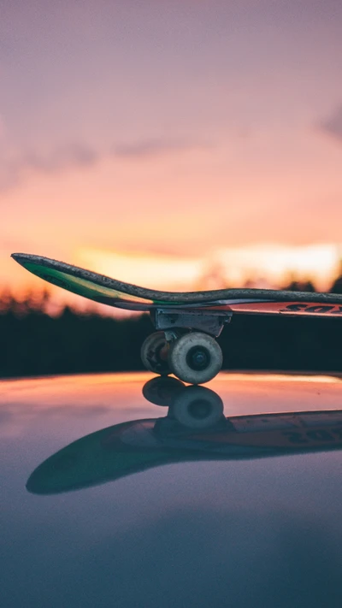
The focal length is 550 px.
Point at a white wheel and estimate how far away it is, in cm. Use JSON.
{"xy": [195, 357], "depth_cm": 53.1}
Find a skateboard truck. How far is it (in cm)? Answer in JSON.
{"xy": [185, 344], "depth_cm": 53.3}
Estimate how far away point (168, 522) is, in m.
0.261
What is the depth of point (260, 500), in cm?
27.6
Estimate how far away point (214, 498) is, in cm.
27.6
